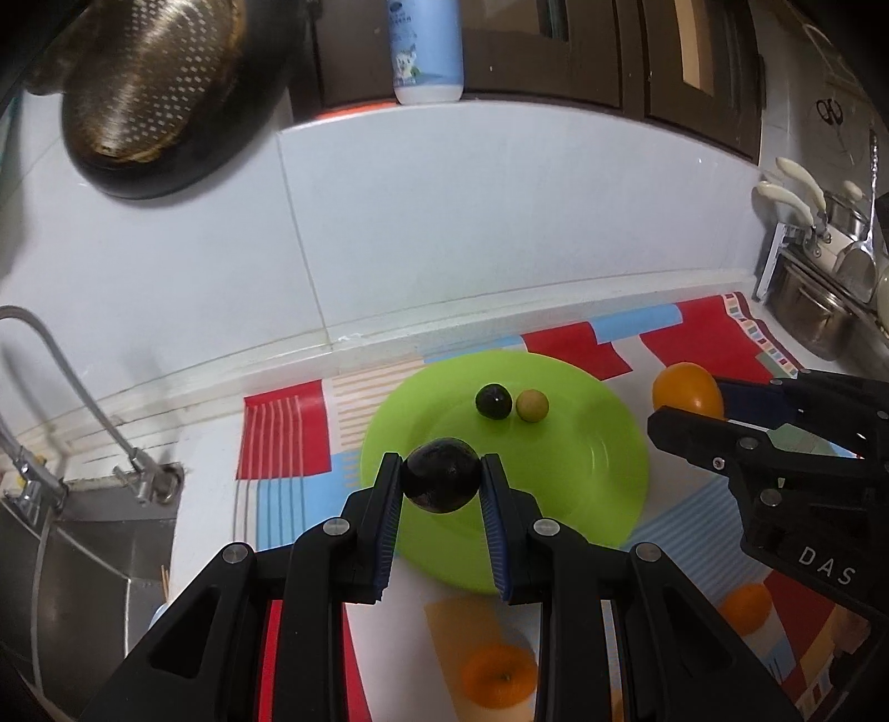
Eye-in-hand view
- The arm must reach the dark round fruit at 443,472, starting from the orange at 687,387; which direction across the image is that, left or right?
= left
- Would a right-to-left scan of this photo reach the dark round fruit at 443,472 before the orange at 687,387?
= no
